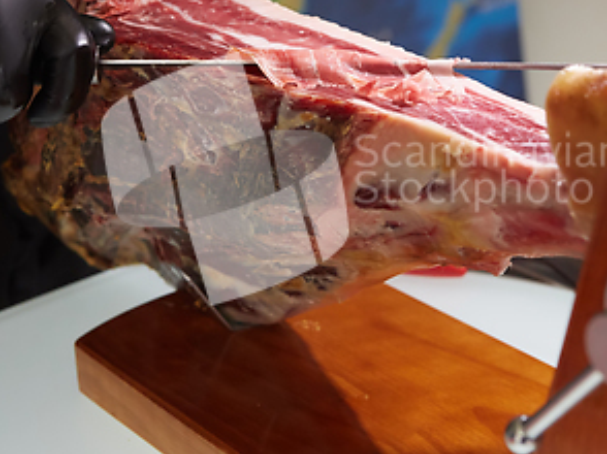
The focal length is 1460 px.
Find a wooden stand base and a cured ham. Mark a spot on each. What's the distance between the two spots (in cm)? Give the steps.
Wooden stand base: at (316, 393), depth ≈ 70.5 cm
Cured ham: at (277, 157), depth ≈ 64.6 cm
Gap across the image ≈ 11.5 cm
Depth gap = 70.5 - 64.6 = 5.9 cm
Straight-line distance = sqrt(gap across the image^2 + depth gap^2) = sqrt(11.5^2 + 5.9^2) = 12.9 cm
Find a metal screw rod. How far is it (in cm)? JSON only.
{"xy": [550, 413], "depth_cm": 50.1}
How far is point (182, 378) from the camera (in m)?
0.723
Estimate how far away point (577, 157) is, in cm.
56.1
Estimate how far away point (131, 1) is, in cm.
74.8
